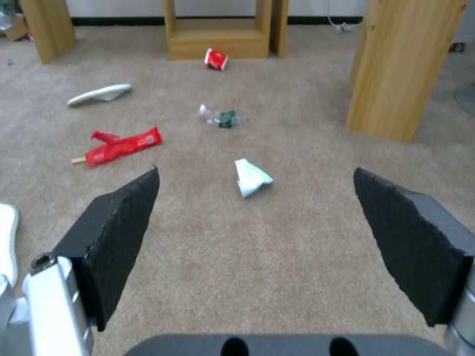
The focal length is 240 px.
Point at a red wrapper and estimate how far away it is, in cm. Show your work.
Location: (215, 60)
Edges: (205, 55), (226, 63)
Size in the image = √((226 − 205)² + (63 − 55)²) = 22 px
Physical size ≈ 11.8 cm
Depth = focal length × physical size / size in the image = 240 × 11.8 / 22 = 128.7 cm
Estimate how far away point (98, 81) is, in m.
1.19
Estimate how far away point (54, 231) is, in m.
0.61
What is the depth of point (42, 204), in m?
0.66
